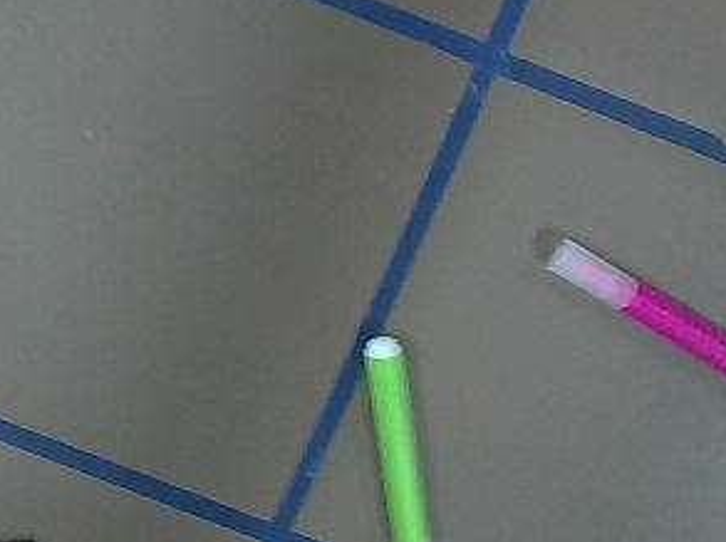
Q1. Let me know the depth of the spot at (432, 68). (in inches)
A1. 18.9 inches

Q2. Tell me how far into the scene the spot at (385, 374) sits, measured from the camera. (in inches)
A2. 20.2 inches

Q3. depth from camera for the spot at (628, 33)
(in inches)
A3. 18.7 inches

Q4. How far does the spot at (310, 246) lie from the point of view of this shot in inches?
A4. 19.7 inches

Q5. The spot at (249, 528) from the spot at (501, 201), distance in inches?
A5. 7.4 inches

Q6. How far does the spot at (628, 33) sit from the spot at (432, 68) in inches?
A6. 3.2 inches

